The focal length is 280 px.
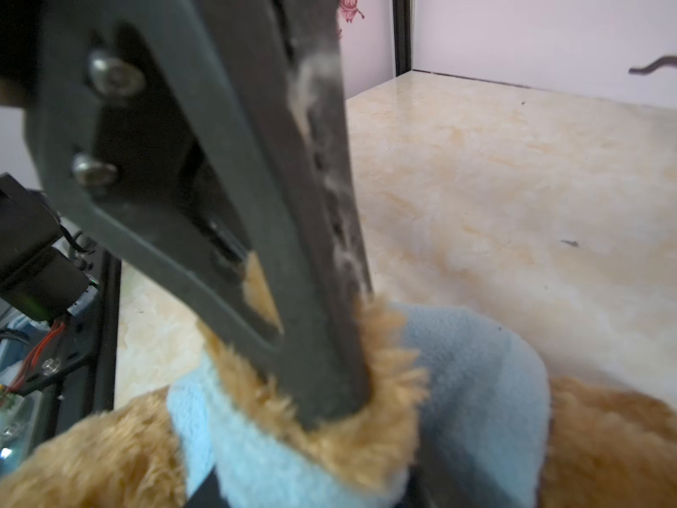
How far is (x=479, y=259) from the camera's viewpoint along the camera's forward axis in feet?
0.901

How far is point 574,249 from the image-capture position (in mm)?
263

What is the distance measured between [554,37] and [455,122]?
214 millimetres

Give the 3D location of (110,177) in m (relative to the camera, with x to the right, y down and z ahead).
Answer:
(-0.047, -0.015, 0.056)

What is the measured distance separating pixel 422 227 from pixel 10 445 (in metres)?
0.411

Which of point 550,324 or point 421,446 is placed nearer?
point 421,446

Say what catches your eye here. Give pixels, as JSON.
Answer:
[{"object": "light-blue shirt", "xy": [482, 373]}]

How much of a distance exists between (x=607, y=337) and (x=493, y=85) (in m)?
0.494

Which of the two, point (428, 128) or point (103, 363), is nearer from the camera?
point (103, 363)

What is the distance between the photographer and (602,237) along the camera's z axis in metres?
0.265

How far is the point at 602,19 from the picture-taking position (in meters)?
0.423

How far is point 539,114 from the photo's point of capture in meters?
0.434

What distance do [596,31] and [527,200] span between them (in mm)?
339

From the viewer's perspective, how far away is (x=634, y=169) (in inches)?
12.43

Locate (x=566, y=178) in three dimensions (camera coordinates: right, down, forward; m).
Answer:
(0.255, -0.079, 0.326)

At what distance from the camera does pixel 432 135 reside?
45.6 centimetres

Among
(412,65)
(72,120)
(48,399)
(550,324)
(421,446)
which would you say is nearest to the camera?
(72,120)

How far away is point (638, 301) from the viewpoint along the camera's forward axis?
0.222m
